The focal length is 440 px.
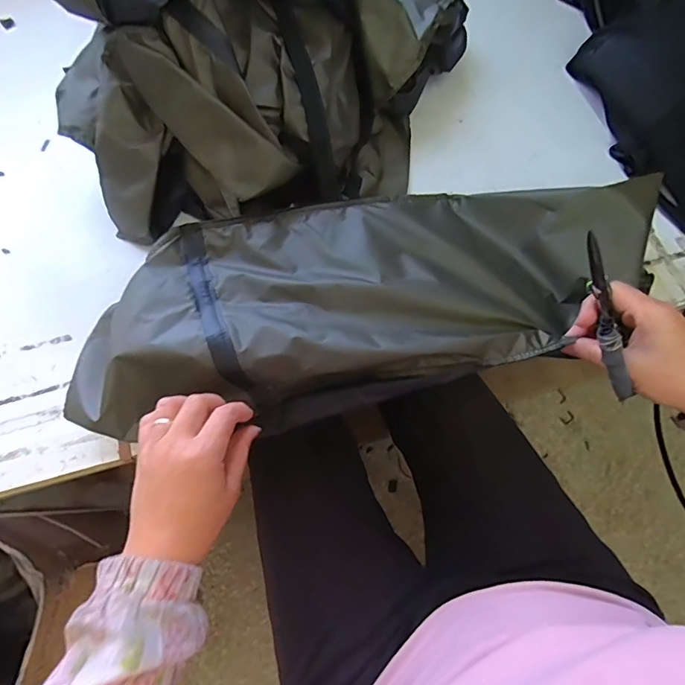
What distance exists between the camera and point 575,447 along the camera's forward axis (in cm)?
117.8

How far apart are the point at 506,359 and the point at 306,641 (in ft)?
1.117

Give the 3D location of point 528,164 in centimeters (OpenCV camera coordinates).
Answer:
(23.6, -22.5, 55.4)

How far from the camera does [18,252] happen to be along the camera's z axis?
49.8 cm

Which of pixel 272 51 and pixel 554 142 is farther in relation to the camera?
pixel 554 142

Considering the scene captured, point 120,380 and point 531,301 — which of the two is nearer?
point 120,380

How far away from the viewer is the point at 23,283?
19.10 inches

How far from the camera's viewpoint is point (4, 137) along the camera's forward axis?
548 mm

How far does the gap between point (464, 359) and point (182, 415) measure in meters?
0.248

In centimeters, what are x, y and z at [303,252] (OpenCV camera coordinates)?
(-3.8, -8.8, 42.3)

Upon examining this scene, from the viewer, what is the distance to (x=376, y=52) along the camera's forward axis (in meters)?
0.480

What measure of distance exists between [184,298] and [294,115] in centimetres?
21.7

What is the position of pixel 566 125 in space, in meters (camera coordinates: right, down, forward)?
(0.286, -0.276, 0.556)

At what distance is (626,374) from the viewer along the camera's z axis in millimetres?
357

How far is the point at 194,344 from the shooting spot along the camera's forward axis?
373mm

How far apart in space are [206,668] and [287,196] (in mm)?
1070

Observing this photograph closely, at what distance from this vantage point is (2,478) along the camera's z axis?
1.361 ft

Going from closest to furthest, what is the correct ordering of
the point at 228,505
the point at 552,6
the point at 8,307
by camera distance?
the point at 228,505
the point at 8,307
the point at 552,6

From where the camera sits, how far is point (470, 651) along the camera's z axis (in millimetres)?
339

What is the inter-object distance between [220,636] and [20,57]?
1.171 metres

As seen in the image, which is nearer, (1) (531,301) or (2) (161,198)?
(1) (531,301)

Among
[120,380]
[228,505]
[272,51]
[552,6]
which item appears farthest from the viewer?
[552,6]

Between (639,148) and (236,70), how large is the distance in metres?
0.445
